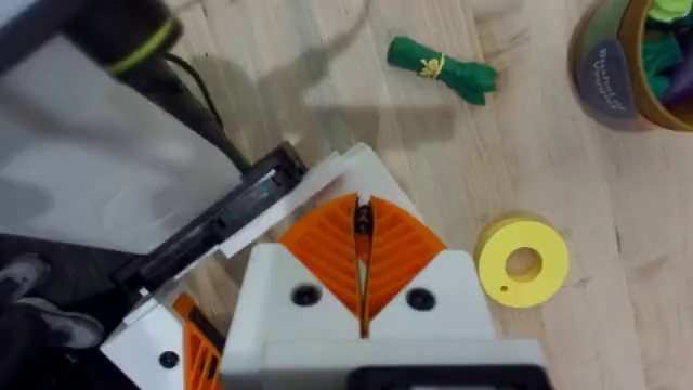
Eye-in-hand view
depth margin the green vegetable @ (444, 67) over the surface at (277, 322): 23 centimeters
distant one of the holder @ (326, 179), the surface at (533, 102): the surface at (533, 102)
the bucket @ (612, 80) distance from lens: 31 centimeters
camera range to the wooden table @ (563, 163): 38 centimeters
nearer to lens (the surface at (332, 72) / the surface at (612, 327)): the surface at (332, 72)
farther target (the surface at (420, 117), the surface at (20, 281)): the surface at (20, 281)
